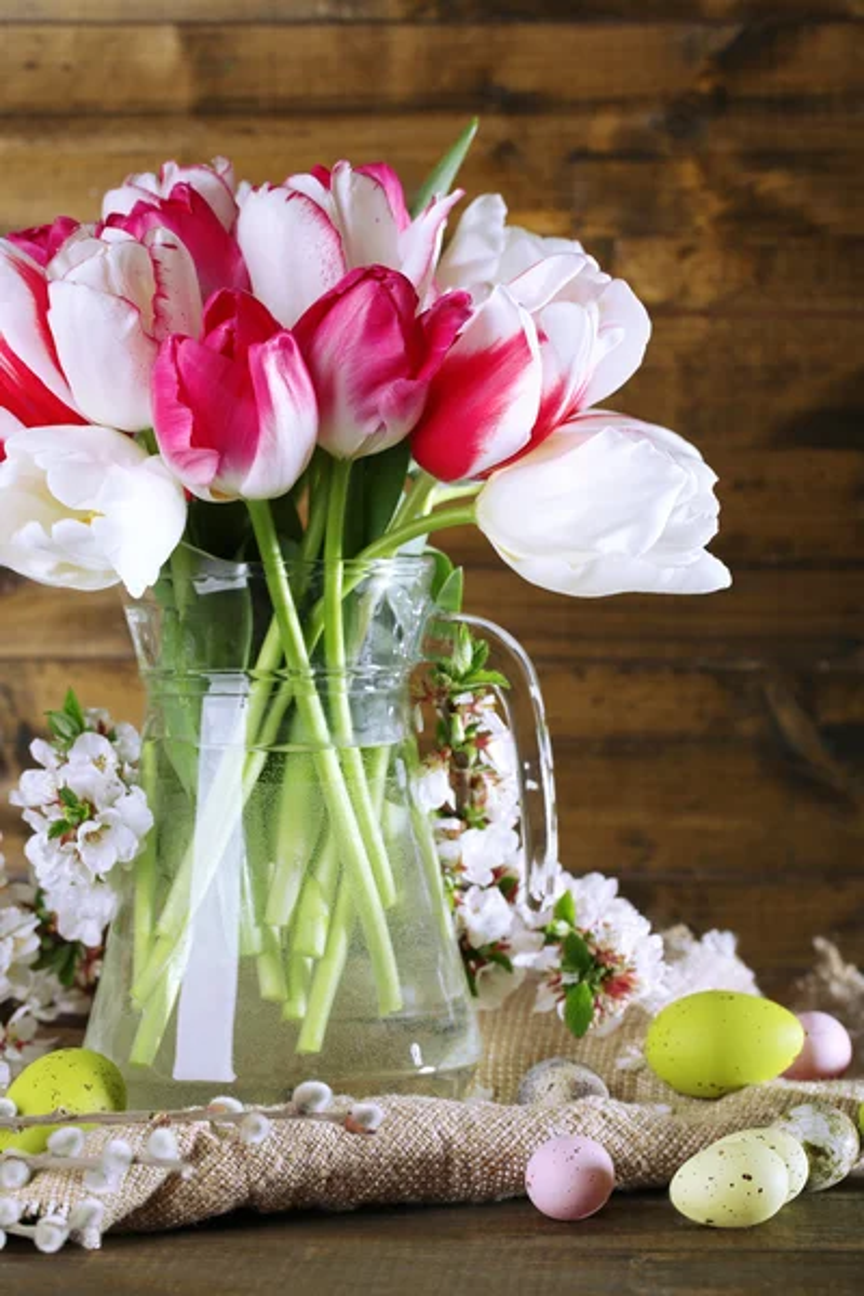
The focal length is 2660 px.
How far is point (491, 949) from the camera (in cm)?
99.1
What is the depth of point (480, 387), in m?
0.84
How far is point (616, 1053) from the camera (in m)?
1.01
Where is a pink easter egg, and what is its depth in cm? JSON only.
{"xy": [569, 1178], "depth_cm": 80.8}
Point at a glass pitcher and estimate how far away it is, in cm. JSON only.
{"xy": [294, 847], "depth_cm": 87.8}
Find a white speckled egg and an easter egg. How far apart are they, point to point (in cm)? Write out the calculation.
White speckled egg: at (731, 1186), depth ≈ 80.3 cm
Easter egg: at (722, 1042), depth ≈ 92.7 cm
Difference across the image ≈ 2.8 cm
Depth difference = 92.7 − 80.3 = 12.4 cm
Straight-line distance = √(difference across the image² + depth difference²) = √(2.8² + 12.4²) = 12.7 cm
